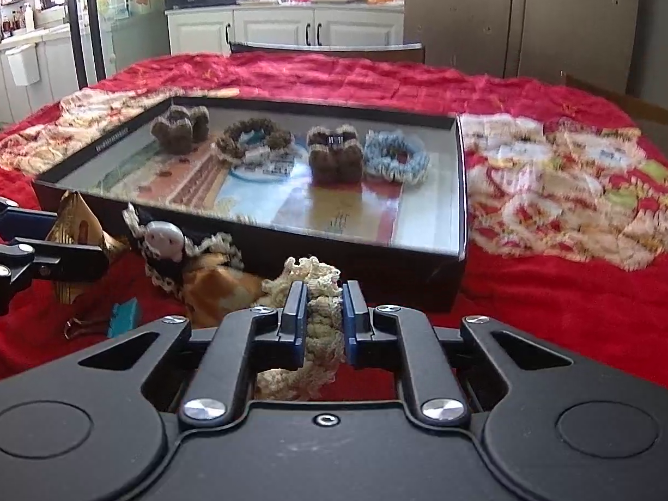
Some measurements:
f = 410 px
> Jaw opening for the brown plush hair clip located at (335, 150)? Roughly is fine. Use a full sentence.
From the image, the width of the brown plush hair clip located at (335, 150) is estimated at 4 centimeters.
> Along the viewing direction, how far away is the brown plush hair clip located at (335, 150)? Roughly is fine. Use a full sentence.
The scene depth at the brown plush hair clip located at (335, 150) is 32 centimeters.
> I want to know how far the blue scrunchie is from the camera. Roughly is fine. Use a full sentence.
The range from the camera to the blue scrunchie is 35 centimeters.
